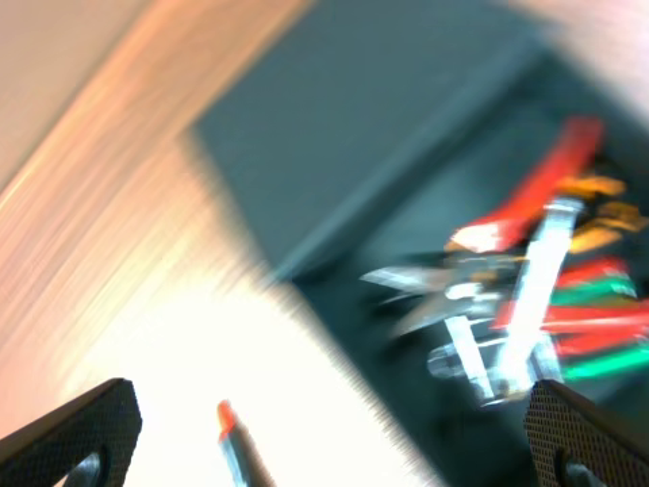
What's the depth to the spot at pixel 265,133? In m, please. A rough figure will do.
0.30 m
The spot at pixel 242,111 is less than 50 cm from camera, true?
yes
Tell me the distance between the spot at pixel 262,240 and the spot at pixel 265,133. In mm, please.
81 mm
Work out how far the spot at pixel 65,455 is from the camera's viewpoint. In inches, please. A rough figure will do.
3 in
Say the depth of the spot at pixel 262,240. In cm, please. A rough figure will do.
26 cm
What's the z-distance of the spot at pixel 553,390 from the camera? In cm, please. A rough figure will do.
8 cm
